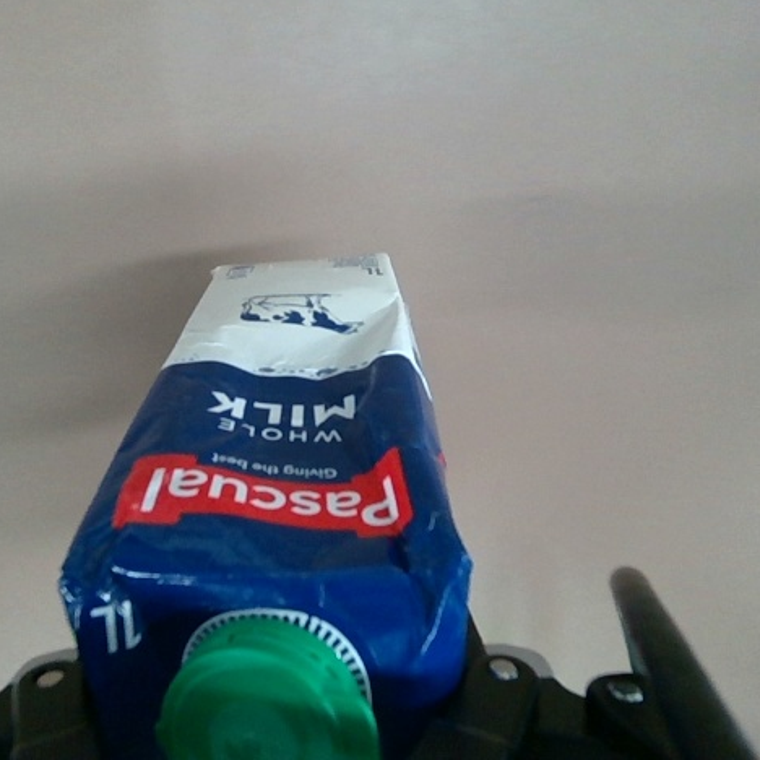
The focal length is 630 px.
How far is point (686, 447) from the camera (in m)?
0.549
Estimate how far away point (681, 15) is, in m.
0.407
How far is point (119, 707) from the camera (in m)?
0.106
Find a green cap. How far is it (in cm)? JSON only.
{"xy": [260, 690], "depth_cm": 9.5}
